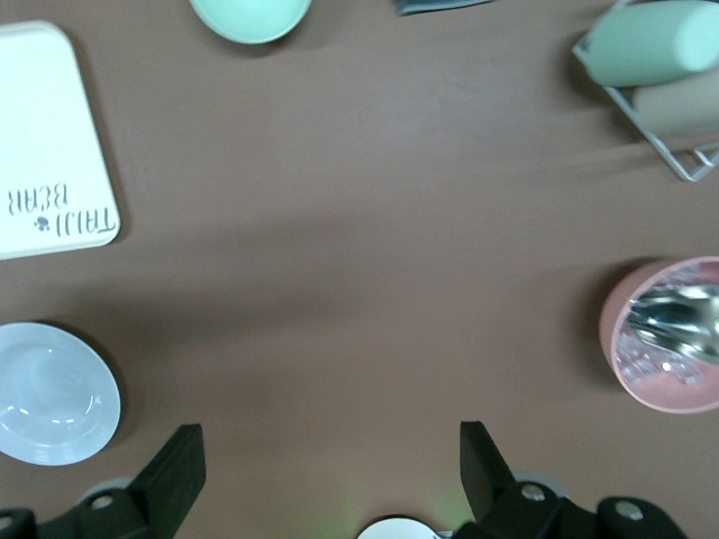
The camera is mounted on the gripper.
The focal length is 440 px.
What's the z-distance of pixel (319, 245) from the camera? 57.5 cm
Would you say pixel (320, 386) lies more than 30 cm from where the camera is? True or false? true
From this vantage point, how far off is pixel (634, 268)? 57.9 cm
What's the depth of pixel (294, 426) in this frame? 64.4 cm
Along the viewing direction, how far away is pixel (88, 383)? 60.6 cm
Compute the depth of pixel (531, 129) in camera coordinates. 53.6 cm
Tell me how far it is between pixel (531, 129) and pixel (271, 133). 32.3 cm
